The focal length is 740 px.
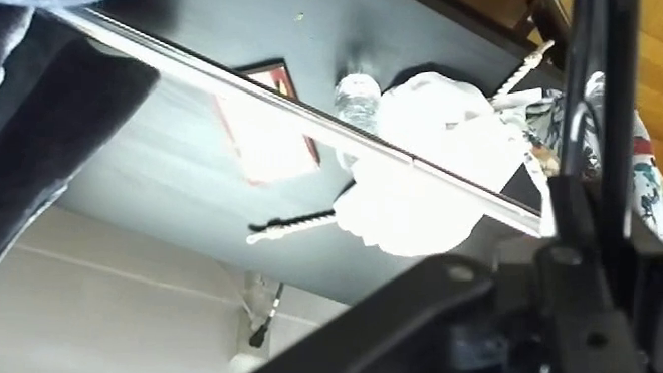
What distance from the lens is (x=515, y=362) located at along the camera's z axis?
0.122m

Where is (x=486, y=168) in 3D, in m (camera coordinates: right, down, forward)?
(0.229, -0.026, 1.069)

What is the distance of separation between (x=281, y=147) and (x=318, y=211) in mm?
152

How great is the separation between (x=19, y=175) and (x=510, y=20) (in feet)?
3.374

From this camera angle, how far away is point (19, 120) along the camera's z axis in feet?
2.457

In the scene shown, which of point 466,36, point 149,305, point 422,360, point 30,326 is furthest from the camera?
point 149,305

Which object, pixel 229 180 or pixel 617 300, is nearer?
pixel 617 300

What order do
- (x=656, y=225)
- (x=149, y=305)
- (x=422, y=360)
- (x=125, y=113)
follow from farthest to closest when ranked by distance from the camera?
(x=149, y=305) → (x=125, y=113) → (x=656, y=225) → (x=422, y=360)

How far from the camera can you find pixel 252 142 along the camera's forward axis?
3.521 feet

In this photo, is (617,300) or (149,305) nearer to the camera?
(617,300)

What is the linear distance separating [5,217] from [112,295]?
0.795m

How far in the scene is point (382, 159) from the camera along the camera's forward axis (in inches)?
23.08

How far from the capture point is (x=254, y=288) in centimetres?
159.4

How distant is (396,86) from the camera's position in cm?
103.4

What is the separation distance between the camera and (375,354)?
0.101 metres

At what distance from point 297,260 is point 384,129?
13.18 inches

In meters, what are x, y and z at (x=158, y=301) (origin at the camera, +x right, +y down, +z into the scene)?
(-0.322, 0.216, 1.485)

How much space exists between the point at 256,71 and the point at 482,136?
1.071ft

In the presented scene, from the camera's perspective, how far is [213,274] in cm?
159.5

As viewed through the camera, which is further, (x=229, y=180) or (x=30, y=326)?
(x=30, y=326)

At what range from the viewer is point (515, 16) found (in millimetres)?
1446

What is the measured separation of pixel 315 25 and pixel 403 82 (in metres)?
0.148

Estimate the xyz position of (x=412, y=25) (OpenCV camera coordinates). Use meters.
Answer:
(0.108, -0.215, 0.974)
